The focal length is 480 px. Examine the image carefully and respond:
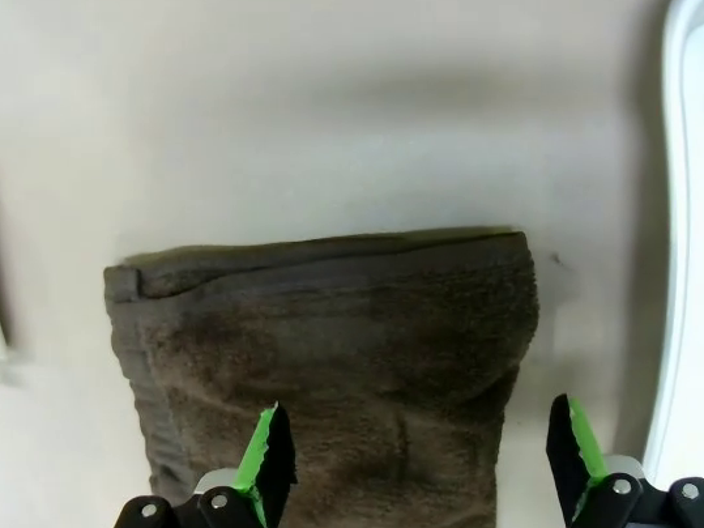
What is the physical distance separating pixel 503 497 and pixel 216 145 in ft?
0.569

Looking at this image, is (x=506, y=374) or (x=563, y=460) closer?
(x=563, y=460)

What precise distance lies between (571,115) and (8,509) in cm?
38.7

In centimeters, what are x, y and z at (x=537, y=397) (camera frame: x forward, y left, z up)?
(15.9, -6.8, -4.8)

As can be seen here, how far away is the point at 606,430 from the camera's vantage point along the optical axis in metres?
0.157

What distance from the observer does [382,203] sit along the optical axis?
15.3cm

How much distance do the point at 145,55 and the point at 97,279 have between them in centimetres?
9.2

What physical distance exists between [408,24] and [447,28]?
0.49 inches

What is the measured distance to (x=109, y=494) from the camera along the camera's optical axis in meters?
0.206

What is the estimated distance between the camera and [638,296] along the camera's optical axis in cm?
14.5

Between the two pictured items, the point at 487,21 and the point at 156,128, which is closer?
the point at 487,21

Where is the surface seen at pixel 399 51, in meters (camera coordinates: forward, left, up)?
(0.141, -0.016, 0.068)

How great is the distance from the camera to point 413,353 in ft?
0.507

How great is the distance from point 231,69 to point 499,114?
90 millimetres

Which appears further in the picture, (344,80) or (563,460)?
(344,80)

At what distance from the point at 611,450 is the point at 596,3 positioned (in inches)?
6.40

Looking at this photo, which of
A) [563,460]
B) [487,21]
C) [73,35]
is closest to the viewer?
[563,460]

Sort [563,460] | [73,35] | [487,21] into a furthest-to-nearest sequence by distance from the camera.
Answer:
1. [73,35]
2. [487,21]
3. [563,460]

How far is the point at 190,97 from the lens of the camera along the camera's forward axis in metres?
0.155

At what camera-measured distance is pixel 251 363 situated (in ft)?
0.537

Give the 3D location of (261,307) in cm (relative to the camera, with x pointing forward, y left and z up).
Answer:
(15.9, 3.0, -1.5)

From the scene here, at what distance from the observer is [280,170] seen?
0.511 feet

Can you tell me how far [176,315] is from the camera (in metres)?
0.159
